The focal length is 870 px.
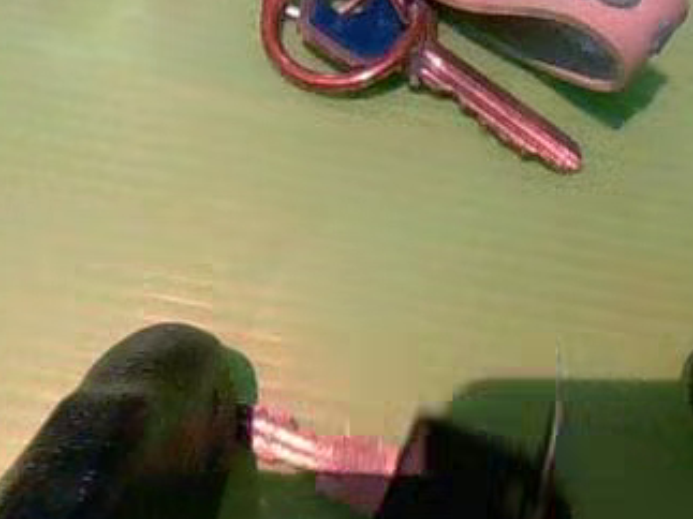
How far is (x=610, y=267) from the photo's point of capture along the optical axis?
4.68 inches

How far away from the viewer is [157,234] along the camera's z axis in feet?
0.39

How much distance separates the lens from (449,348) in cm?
11.2

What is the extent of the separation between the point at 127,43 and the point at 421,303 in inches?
2.35

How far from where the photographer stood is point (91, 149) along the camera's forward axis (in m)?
0.12

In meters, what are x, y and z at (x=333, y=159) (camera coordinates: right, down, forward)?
(-0.002, -0.014, 0.125)

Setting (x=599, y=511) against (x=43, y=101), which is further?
(x=43, y=101)

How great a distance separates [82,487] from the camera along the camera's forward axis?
68 mm

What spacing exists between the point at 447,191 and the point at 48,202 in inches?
2.15

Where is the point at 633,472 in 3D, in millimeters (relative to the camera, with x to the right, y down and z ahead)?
(36, 27, 105)

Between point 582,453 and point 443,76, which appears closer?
point 582,453

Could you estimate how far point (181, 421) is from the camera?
0.280ft

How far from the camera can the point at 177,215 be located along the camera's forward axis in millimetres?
120

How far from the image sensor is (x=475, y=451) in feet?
0.35

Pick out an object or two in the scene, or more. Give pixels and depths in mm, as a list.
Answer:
- black-headed key (453,502): 103 mm

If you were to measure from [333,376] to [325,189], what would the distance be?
0.03 m

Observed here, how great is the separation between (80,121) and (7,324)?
0.03 m
